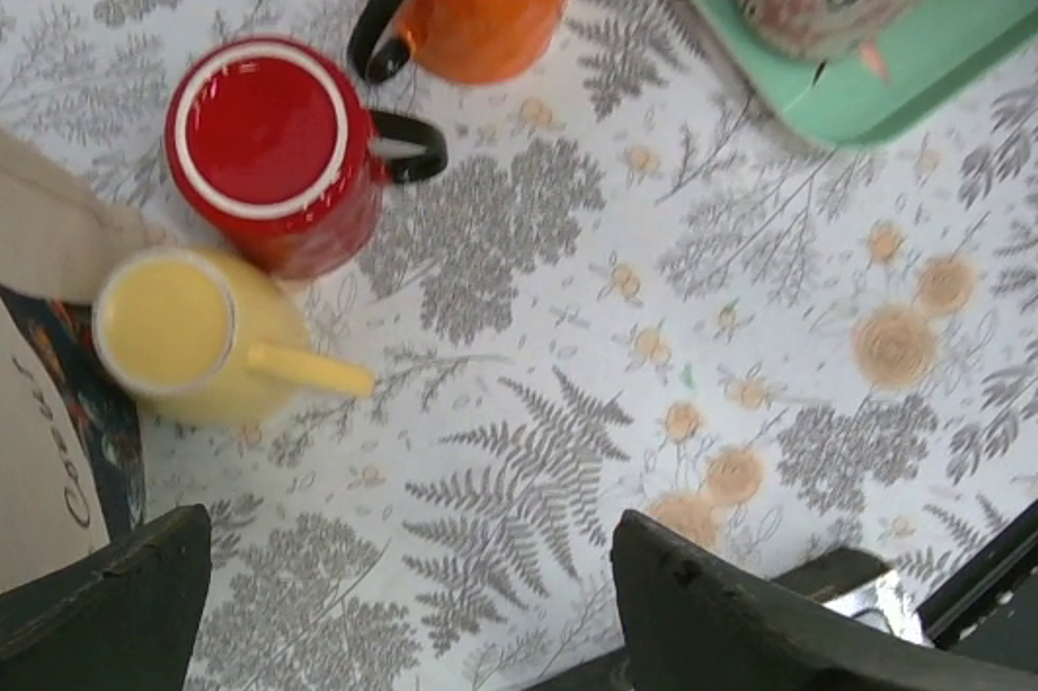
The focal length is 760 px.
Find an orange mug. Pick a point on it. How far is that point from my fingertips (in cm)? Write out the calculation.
Where the fingertips would meet: at (406, 527), depth ≈ 14.9 cm
Orange mug: at (477, 16), depth ≈ 32.6 cm
Forward = object depth - fingertip depth = 32.6 - 14.9 = 17.7 cm
Right of the fingertips ≈ 2.8 cm
Down from the fingertips ≈ -19.7 cm
Distance = sqrt(forward^2 + right^2 + down^2) = sqrt(17.7^2 + 2.8^2 + (-19.7)^2) = 26.6 cm
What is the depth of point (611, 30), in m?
0.387
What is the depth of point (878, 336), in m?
0.389
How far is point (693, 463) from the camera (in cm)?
39.0
